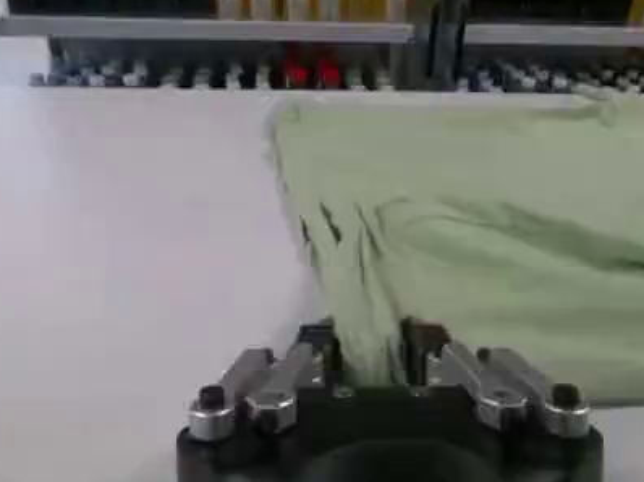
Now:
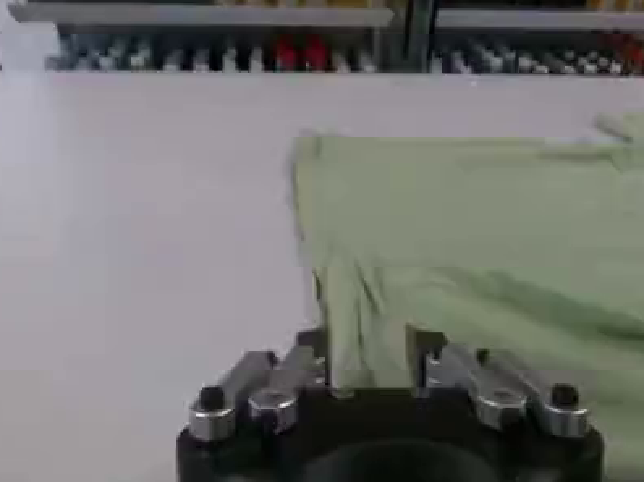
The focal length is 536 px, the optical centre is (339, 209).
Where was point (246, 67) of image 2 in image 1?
[252, 85]
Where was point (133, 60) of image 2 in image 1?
[126, 78]
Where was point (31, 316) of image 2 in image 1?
out of view
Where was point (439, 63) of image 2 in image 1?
[466, 84]
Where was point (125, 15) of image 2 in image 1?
[116, 28]
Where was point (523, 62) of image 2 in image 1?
[557, 81]
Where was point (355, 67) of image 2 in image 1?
[371, 86]
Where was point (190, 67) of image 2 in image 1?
[189, 85]
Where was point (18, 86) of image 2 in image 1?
out of view
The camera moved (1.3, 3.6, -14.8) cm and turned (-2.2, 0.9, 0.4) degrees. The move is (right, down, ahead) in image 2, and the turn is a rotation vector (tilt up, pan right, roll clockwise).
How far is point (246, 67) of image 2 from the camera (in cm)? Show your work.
Match in image 1: (252, 85)
Lens distortion: small
With the camera's turn undone = (252, 85) rotated by (2.2, -0.9, -0.4) degrees = (241, 63)
Parallax in x = 241 − 246 = -5 px, too small to triangulate
Depth ≈ 139.9 cm
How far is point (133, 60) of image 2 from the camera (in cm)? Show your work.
Match in image 1: (126, 78)
Lens distortion: small
With the camera's turn undone = (126, 78) rotated by (2.2, -0.9, -0.4) degrees = (113, 57)
Parallax in x = 113 − 133 = -20 px
Pixels from centre = 113 − 339 = -226 px
Depth = (focal length × move right − pixels from centre × move ahead) / parallax = (536 × 1.3 − (-226) × (-14.8)) / (-20) = (696.8 − 3344.8) / (-20) = -2648 / (-20) = 132.4 cm
